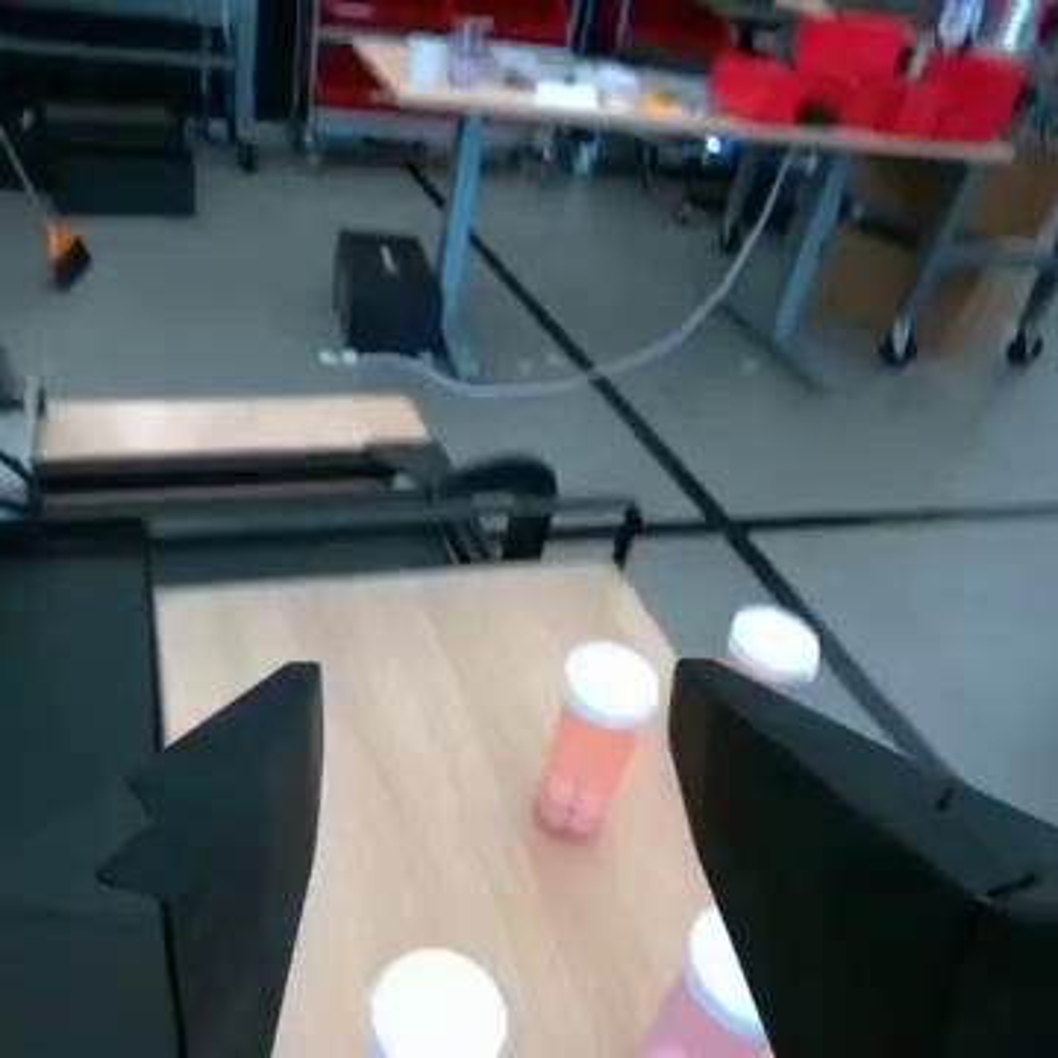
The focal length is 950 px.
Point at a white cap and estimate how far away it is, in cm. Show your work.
Location: (436, 1000)
Opposite edges: (371, 1003), (504, 1003)
Apparent size = 504 - 371 = 133 px
Real size ~ 2.6 cm
Depth = focal length * real size / apparent size = 950 * 2.6 / 133 = 18.6 cm
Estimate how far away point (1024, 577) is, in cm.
228.4
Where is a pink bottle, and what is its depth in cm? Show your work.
Location: (612, 686)
Opposite edges: (556, 734), (633, 751)
Apparent size = sqrt((633 - 556)**2 + (751 - 734)**2) = 79 px
Real size ~ 2.2 cm
Depth = focal length * real size / apparent size = 950 * 2.2 / 79 = 26.5 cm
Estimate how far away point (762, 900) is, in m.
0.084
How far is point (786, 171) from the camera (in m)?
3.522
